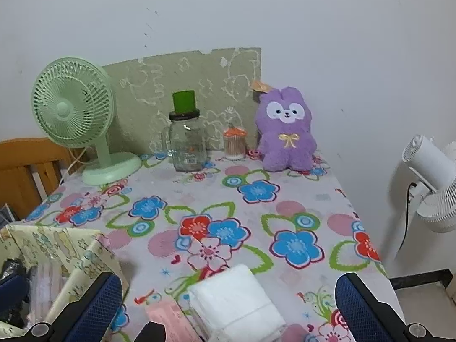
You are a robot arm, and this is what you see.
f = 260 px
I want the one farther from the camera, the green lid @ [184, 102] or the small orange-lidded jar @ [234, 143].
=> The small orange-lidded jar.
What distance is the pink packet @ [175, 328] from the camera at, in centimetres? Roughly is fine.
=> 25 centimetres.
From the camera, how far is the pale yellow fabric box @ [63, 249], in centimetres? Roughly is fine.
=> 28 centimetres.
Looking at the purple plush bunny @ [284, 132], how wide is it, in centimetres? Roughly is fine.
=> 13 centimetres.
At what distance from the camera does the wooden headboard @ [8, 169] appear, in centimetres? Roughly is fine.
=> 76 centimetres.
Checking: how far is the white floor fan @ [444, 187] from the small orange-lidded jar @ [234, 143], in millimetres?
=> 593 millimetres.
